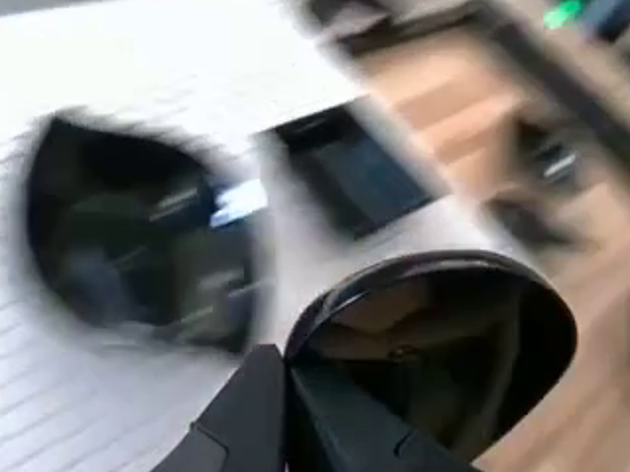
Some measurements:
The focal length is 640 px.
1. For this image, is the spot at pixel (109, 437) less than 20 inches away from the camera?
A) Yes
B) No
A) Yes
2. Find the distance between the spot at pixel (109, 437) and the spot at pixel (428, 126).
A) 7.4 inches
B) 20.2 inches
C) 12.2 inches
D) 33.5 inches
B) 20.2 inches
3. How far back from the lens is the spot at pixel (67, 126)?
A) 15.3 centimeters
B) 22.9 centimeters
B) 22.9 centimeters
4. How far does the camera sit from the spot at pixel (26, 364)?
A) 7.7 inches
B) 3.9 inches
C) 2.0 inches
A) 7.7 inches
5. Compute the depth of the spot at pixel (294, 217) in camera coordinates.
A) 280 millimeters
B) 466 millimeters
A) 280 millimeters
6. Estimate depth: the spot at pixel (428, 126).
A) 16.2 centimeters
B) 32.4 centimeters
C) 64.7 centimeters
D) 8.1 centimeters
C) 64.7 centimeters
